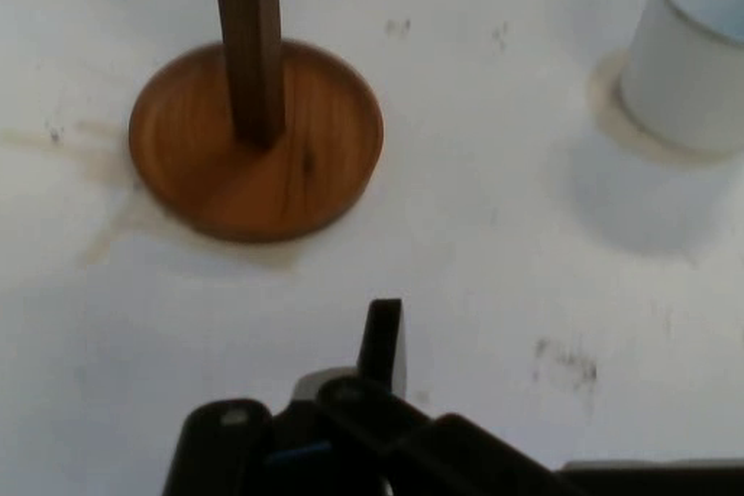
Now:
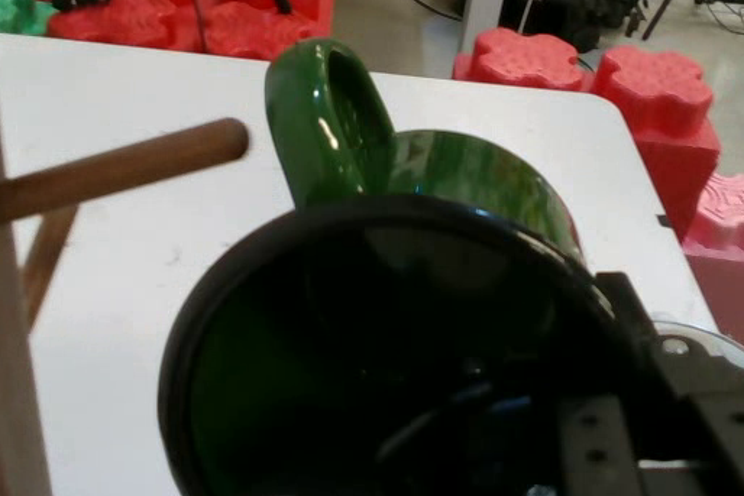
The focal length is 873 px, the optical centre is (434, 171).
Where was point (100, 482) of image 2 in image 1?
[295, 26]
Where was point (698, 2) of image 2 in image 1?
out of view
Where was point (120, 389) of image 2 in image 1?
out of view
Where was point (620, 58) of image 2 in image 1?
out of view
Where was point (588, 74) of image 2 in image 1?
out of view
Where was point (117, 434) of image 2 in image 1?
[307, 0]
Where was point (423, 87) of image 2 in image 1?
out of view
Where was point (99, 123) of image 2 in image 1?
out of view
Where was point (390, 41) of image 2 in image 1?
out of view
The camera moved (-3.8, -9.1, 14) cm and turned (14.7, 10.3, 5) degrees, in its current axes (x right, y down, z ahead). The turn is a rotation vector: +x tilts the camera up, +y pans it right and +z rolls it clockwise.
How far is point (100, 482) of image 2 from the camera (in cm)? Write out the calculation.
Same point in image 1: (295, 26)
Lens distortion: small
Corrected for the turn = (295, 26) rotated by (-14.7, -10.3, -5) degrees = (126, 271)
Disparity in y = 271 - 482 = -211 px
Pixels from centre = 271 - 171 = 100 px
Depth = (focal length * move down - pixels from centre * move ahead) / disparity = (873 * (-9.1) - 100 * 14) / (-211) = (-7944.3 - 1400) / (-211) = -9344.3 / (-211) = 44.3 cm
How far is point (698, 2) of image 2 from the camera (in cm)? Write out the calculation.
Same point in image 1: out of view, so can't triangulate
Depth: about 255.3 cm
